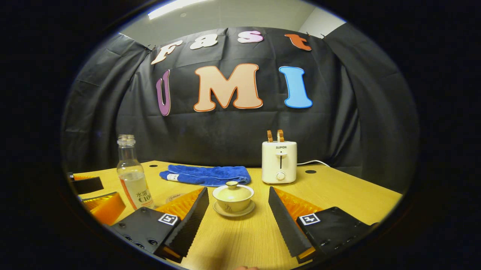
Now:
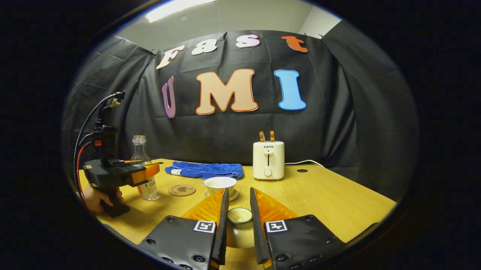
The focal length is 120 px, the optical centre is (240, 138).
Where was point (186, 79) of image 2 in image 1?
[183, 73]
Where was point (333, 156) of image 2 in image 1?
[338, 156]
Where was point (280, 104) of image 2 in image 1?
[286, 101]
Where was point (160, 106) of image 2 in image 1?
[154, 103]
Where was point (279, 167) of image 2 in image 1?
[291, 169]
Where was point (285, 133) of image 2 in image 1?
[291, 132]
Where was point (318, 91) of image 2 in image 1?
[324, 89]
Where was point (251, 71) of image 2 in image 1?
[256, 66]
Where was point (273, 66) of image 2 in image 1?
[277, 62]
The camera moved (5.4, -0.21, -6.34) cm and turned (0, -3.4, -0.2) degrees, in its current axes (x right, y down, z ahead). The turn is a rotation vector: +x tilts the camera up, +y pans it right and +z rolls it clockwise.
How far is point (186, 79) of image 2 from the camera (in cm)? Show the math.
Match in image 1: (183, 73)
Lens distortion: too large to triangulate
Depth by eye ≈ 71.7 cm
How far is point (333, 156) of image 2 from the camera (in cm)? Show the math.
Match in image 1: (338, 156)
Lens distortion: too large to triangulate
Depth by eye ≈ 56.6 cm
